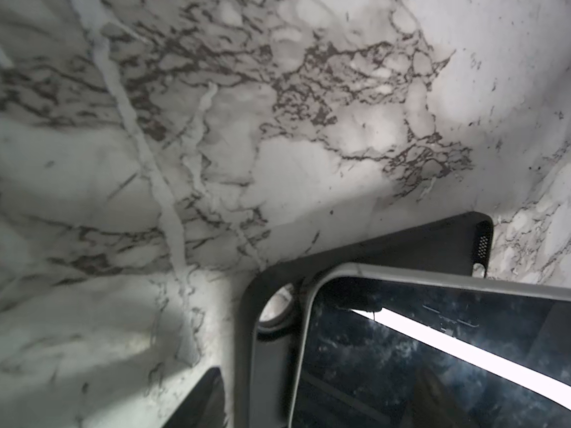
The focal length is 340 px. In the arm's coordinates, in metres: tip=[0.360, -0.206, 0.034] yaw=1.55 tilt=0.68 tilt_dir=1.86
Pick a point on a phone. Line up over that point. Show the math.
Phone: at (514, 343)
Going straight down, the gripper lands at: (274, 349)
Offset right in the picture ≈ 0.075 m
Offset up in the picture ≈ -0.006 m
Picture right, in the arm's axes = (cos(yaw), sin(yaw)) = (cos(1.55), sin(1.55)) = (0.021, 1.000)
Picture up, in the arm's axes = (-sin(yaw), cos(yaw)) = (-1.000, 0.021)
Move = offset right · picture right + offset up · picture up = 0.075 · (0.021, 1.000) + (-0.006) · (-1.000, 0.021) = (0.008, 0.075) m
Goal = tip + move = (0.360, -0.206) + (0.008, 0.075) = (0.368, -0.131) m
Distance to move = √(0.008² + 0.075²) = 0.075 m
Lined up already (within 0.02 m)? 0.075 ≥ 0.02, so no
